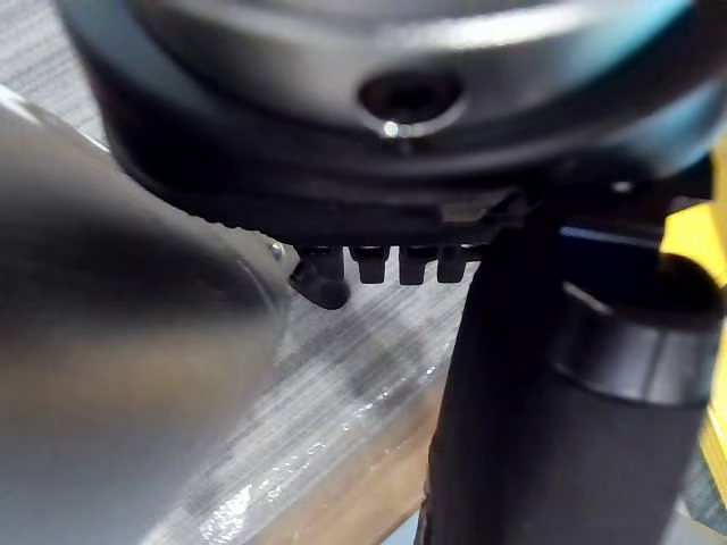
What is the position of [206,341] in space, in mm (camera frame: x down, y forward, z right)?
(16, 113, -57)

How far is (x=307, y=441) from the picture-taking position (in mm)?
592

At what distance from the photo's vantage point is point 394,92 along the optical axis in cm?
4.3

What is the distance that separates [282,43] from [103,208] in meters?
0.08

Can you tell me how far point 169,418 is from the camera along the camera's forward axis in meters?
0.10

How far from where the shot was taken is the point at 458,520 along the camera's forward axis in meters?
0.06

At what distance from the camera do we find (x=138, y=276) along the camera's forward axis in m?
0.09

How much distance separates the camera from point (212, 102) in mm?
44

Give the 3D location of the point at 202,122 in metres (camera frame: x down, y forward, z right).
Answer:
(-0.023, 0.046, -0.024)

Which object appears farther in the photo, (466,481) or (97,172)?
(97,172)

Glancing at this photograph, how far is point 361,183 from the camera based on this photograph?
0.05 m

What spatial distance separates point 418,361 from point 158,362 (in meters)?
0.54

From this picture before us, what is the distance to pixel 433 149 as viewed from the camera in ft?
0.15

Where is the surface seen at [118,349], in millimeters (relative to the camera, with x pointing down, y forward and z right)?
(13, 78, -60)

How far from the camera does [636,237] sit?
1.85 inches

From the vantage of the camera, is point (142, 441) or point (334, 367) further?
point (334, 367)

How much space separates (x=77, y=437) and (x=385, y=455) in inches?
21.19

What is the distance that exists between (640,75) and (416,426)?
1.888 ft

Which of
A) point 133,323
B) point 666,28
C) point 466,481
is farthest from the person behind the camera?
point 133,323

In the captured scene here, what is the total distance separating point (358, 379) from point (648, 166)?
57.6 cm

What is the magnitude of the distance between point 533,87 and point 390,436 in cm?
59.2

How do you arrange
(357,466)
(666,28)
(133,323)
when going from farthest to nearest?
(357,466) > (133,323) > (666,28)
